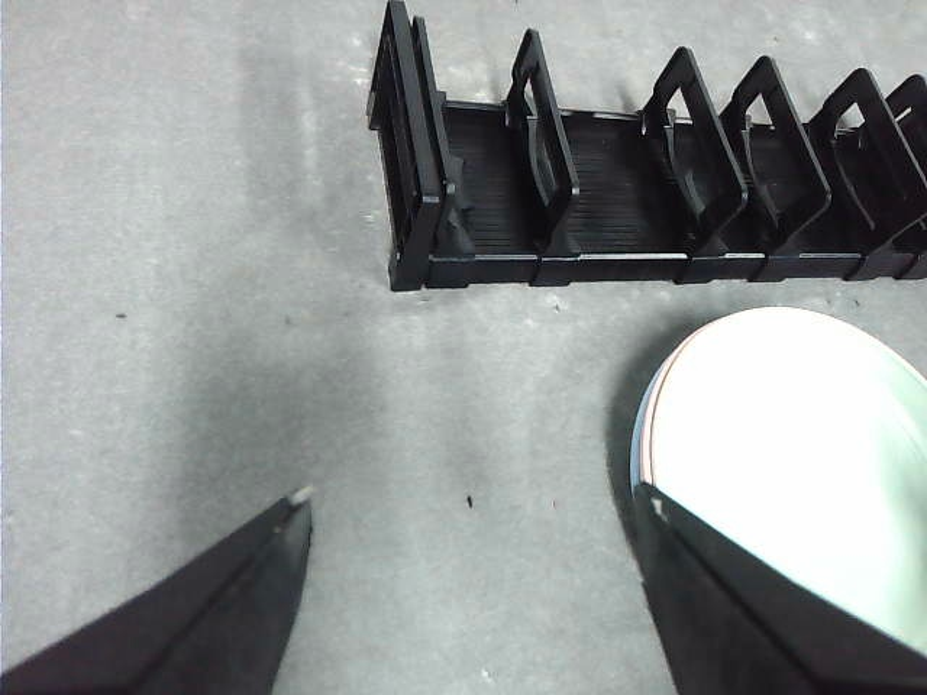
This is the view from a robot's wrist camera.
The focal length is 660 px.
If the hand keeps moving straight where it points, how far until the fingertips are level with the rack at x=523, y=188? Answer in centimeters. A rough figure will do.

29 centimeters more.

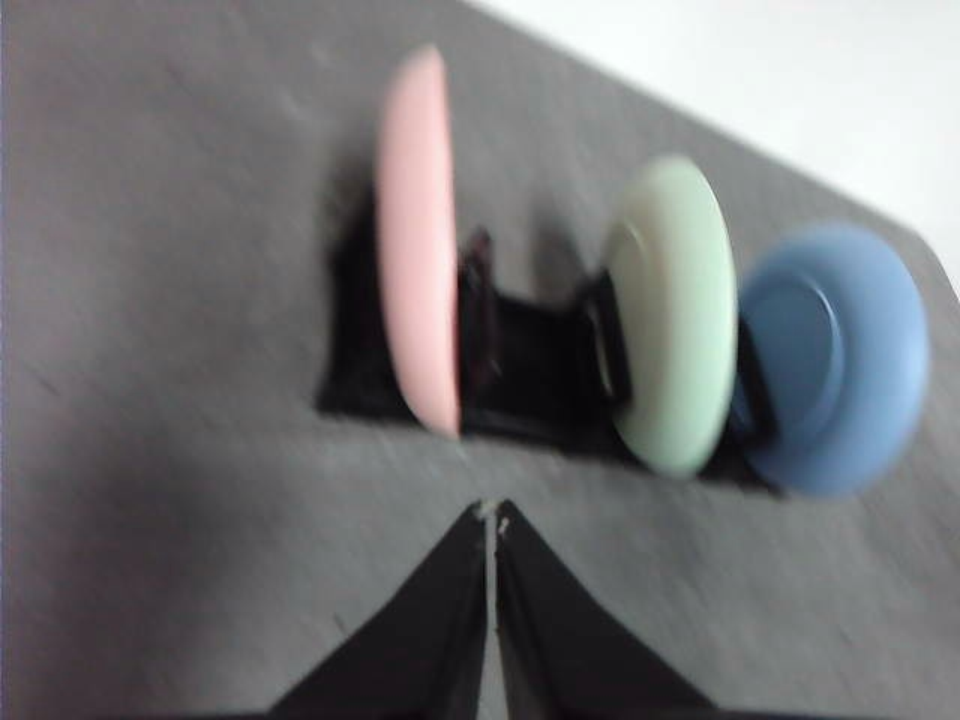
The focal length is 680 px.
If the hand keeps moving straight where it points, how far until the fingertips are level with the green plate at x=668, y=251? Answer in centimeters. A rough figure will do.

25 centimeters more.

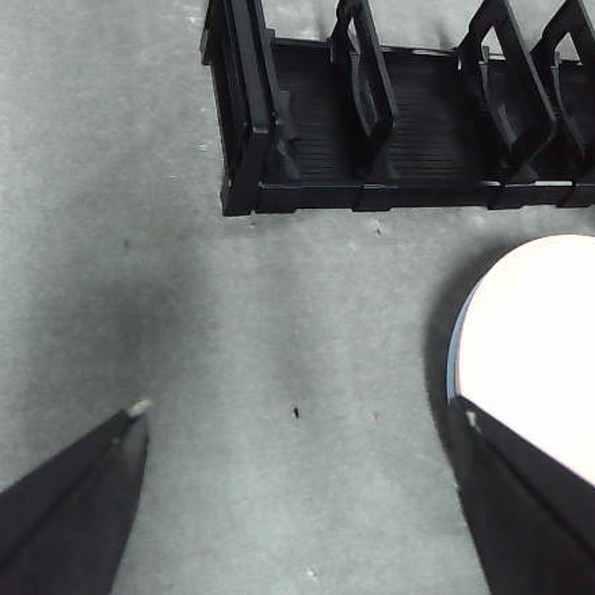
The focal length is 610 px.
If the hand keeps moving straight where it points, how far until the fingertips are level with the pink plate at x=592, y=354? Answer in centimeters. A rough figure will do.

23 centimeters more.

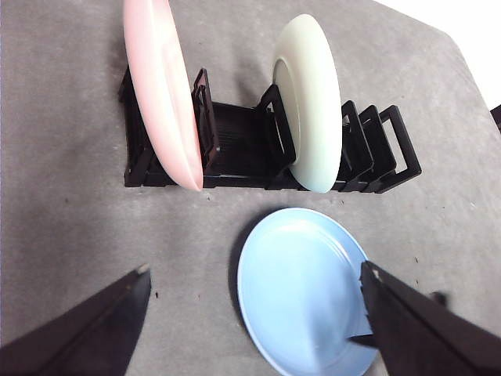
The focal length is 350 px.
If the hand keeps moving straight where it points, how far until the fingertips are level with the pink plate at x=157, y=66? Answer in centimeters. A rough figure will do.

15 centimeters more.

